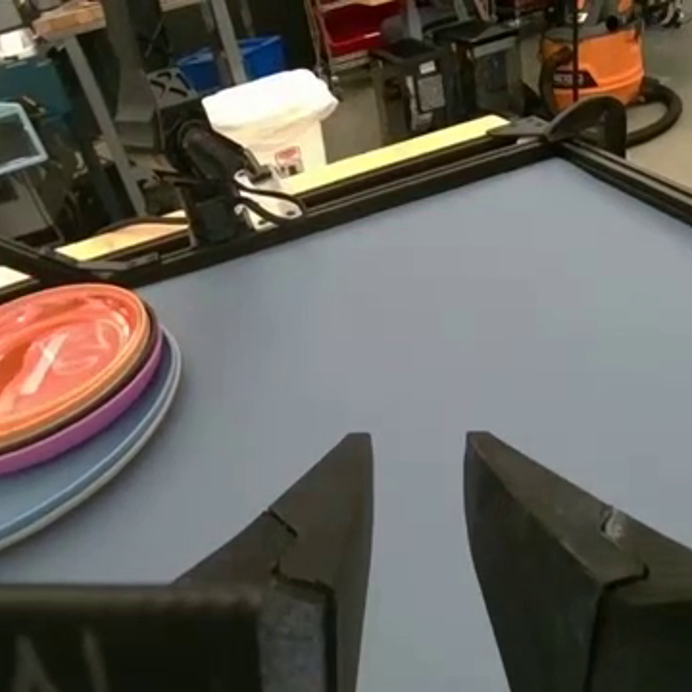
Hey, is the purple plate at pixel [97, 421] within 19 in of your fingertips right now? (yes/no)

yes

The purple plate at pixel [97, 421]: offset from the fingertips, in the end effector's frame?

left: 6.9 in, then down: 4.9 in, then forward: 10.0 in

